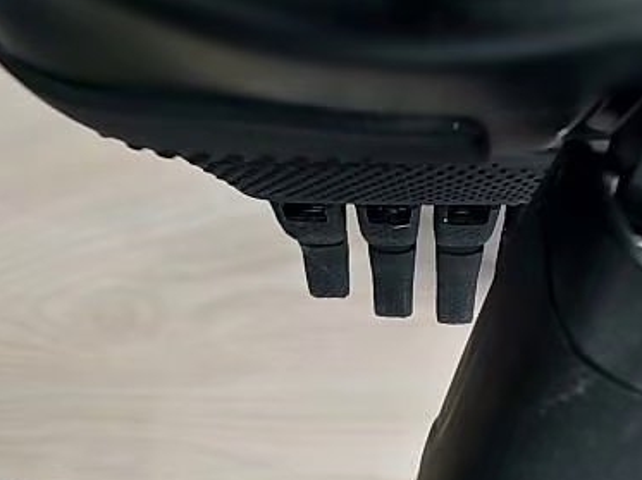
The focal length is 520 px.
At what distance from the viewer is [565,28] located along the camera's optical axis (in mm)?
46

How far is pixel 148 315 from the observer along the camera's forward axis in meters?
0.279

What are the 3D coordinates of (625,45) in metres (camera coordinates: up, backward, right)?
(0.018, -0.045, 0.028)

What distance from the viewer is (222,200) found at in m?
0.219

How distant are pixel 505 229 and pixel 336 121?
0.087 metres

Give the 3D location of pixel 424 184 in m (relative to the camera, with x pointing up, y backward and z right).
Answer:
(0.010, -0.098, 0.019)

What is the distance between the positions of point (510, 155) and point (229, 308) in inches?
8.14

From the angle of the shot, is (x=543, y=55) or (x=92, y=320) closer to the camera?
(x=543, y=55)

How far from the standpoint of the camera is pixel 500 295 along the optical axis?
0.062 m

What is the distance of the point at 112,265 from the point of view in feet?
0.884

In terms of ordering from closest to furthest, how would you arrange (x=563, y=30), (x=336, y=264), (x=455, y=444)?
(x=563, y=30), (x=455, y=444), (x=336, y=264)

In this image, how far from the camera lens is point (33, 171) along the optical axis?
25.1 cm

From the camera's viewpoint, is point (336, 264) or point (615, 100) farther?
point (336, 264)

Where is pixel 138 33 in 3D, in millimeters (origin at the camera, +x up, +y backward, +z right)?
(22, -63, -19)

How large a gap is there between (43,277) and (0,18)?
253 mm

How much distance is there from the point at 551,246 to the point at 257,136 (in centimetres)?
3.9

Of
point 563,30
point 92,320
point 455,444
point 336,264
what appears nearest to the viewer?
point 563,30

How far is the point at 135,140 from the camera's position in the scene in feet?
0.261

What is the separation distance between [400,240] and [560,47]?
10.7 cm

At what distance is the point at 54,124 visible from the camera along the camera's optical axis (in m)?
0.231

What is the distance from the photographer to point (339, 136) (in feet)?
0.215

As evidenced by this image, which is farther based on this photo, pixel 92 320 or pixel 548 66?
pixel 92 320
